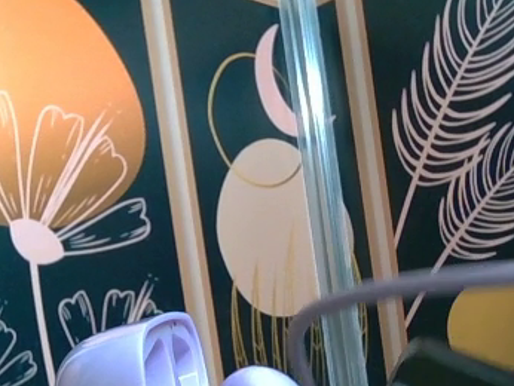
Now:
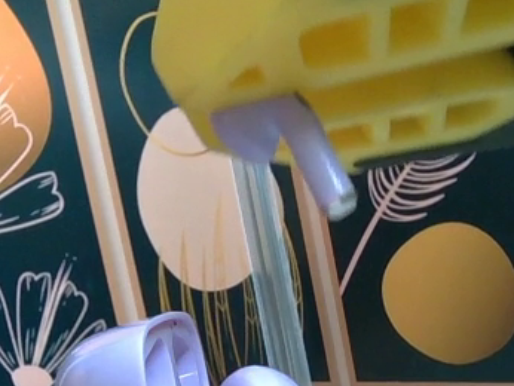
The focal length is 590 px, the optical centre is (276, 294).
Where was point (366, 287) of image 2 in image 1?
[431, 321]
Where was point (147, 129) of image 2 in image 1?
[229, 161]
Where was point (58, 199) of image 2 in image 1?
[146, 223]
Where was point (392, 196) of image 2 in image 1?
[462, 234]
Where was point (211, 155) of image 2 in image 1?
[287, 186]
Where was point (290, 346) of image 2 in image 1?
[353, 376]
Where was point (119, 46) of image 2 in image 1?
[208, 85]
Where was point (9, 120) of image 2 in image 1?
[108, 151]
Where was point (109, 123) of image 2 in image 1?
[195, 155]
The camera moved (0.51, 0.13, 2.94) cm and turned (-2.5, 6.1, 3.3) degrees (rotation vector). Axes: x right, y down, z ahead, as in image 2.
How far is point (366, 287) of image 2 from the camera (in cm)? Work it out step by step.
Same point in image 1: (431, 321)
Lens distortion: small
Without the rotation = (431, 321) rotated by (2.5, -6.1, -3.3) degrees = (366, 288)
Disparity in y = 288 - 287 = 1 px, too small to triangulate
Depth by eye ≈ 80.3 cm
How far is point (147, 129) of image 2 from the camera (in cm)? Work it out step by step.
Same point in image 1: (229, 161)
Lens distortion: small
Without the rotation = (229, 161) rotated by (2.5, -6.1, -3.3) degrees = (156, 136)
Disparity in x = 156 - 147 = 9 px, too small to triangulate
Depth by eye ≈ 72.1 cm
